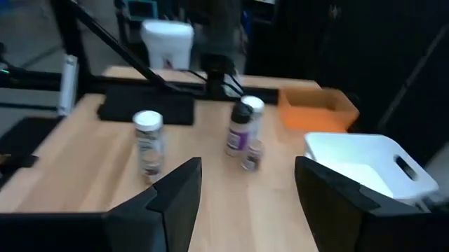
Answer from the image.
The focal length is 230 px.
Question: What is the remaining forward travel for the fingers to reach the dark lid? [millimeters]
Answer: 327 millimetres.

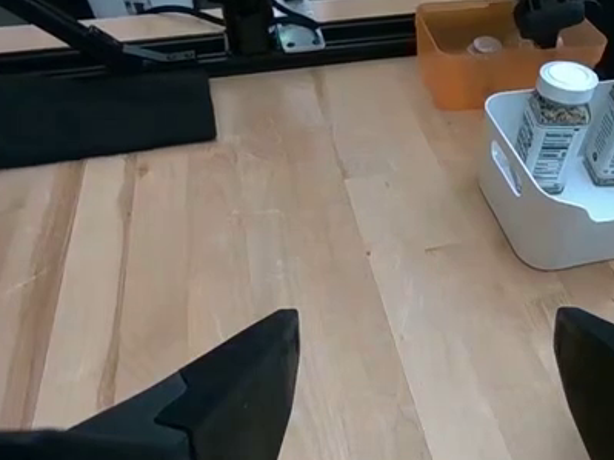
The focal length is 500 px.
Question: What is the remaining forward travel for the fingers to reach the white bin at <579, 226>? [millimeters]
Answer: 240 millimetres.

